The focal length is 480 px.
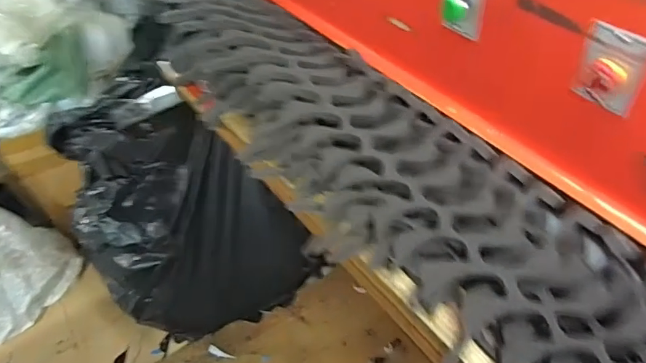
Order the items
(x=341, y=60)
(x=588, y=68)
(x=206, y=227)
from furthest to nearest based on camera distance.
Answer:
(x=206, y=227)
(x=341, y=60)
(x=588, y=68)

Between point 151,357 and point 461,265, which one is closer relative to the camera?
point 461,265

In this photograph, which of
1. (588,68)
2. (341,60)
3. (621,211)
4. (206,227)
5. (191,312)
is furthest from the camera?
(191,312)

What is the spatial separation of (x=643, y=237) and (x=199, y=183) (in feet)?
3.337

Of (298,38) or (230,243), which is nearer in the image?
(298,38)

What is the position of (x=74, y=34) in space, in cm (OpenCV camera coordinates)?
(-84.3, -50.0, 163.2)

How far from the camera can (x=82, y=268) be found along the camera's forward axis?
6.231 ft

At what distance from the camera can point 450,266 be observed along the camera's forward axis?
56.2cm

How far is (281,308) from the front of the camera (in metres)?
1.600

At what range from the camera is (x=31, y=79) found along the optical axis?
5.145ft

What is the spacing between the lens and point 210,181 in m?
1.305

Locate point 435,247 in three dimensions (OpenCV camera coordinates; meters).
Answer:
(0.143, 0.083, 0.608)

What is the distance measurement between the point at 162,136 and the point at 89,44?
0.677m

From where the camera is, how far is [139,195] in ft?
4.390

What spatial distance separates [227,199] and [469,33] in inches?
34.56

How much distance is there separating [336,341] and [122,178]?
819 mm

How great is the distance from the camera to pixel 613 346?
1.662 feet

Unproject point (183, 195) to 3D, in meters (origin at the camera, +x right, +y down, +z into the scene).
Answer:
(-0.371, 0.037, 1.279)

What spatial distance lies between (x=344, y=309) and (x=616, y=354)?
44.83 inches

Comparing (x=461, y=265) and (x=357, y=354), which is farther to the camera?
(x=357, y=354)

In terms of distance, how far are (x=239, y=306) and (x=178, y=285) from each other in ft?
0.850

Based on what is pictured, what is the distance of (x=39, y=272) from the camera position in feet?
5.804

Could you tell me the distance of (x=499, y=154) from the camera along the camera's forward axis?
0.680 metres
